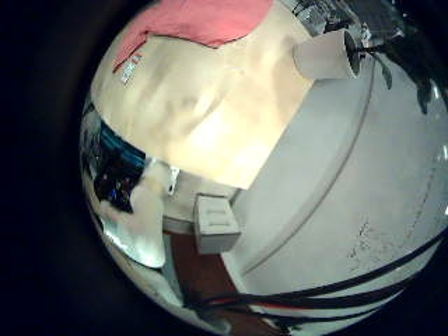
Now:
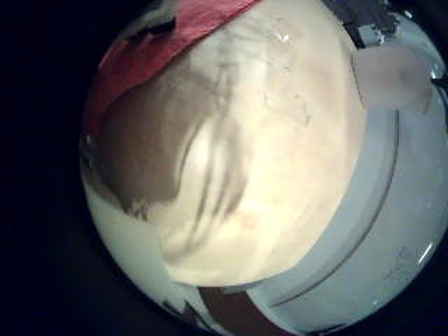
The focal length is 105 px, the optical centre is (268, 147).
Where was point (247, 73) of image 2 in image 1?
[222, 59]
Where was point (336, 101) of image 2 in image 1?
[264, 68]
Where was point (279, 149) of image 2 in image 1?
[229, 80]
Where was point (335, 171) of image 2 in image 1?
[264, 103]
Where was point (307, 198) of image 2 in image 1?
[243, 106]
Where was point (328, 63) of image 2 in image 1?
[261, 52]
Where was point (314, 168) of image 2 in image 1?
[246, 93]
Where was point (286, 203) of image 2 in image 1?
[231, 102]
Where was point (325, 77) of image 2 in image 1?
[257, 58]
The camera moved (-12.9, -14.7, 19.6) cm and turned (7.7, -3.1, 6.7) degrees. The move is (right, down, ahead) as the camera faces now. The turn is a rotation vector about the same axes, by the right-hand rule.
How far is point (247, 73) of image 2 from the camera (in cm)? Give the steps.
In image 1: (222, 59)
Lens distortion: too large to triangulate
Depth ≈ 6.7 cm
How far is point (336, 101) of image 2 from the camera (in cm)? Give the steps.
In image 1: (264, 68)
Lens distortion: too large to triangulate
Depth ≈ 13.4 cm
